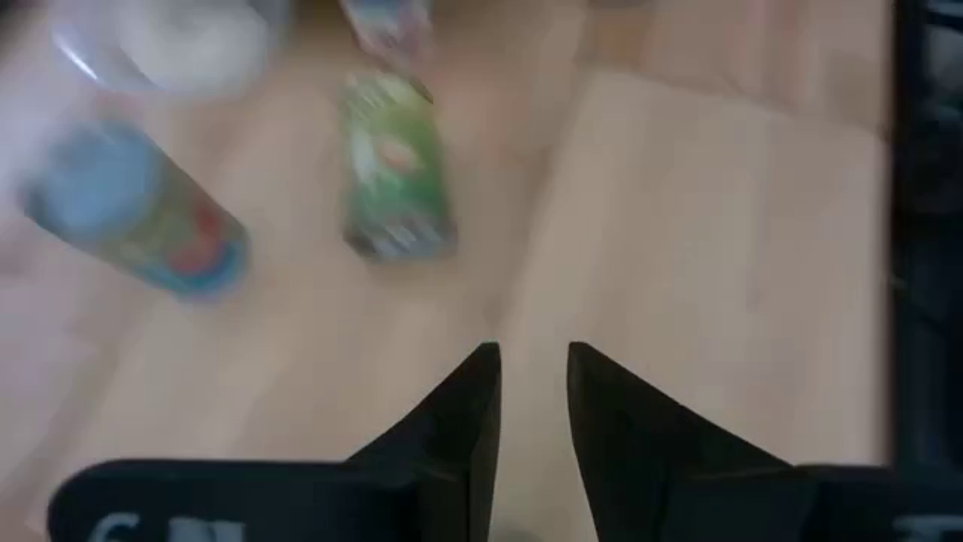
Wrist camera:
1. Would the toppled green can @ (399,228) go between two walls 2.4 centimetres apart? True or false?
false
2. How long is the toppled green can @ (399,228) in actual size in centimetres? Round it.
12 centimetres
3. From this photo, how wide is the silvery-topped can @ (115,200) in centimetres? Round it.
6 centimetres
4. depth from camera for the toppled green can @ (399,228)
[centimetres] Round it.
29 centimetres
